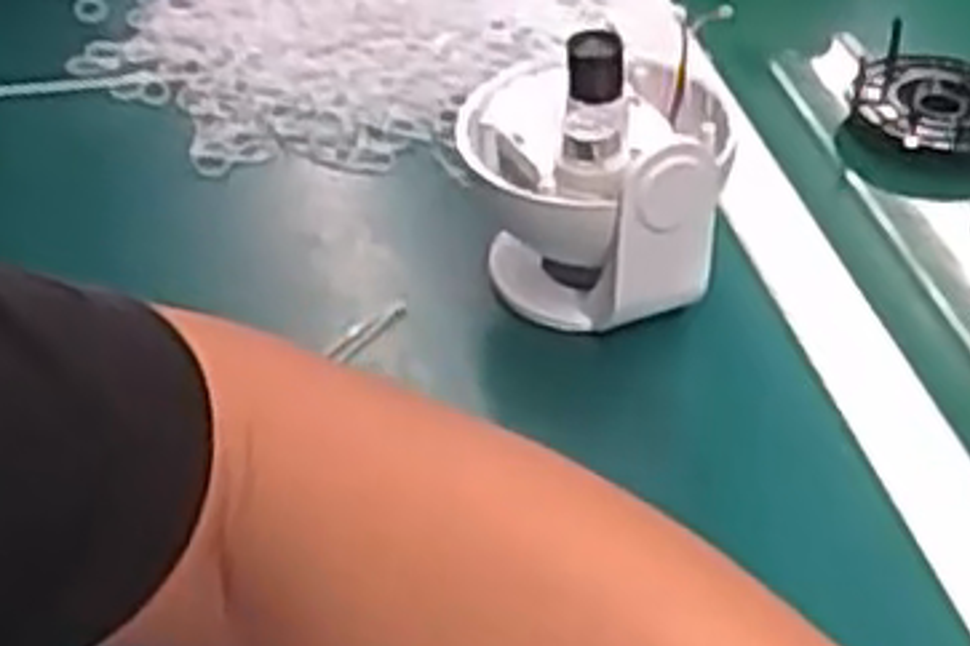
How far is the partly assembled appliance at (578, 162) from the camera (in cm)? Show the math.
Edges: (593, 28), (593, 332)
Real span ≈ 13.2 cm
Apparent span = 332 - 28 = 304 px
Focal length ≈ 1630 px
Distance = focal length · real span / apparent span = 1630 · 13.2 / 304 = 70.8 cm
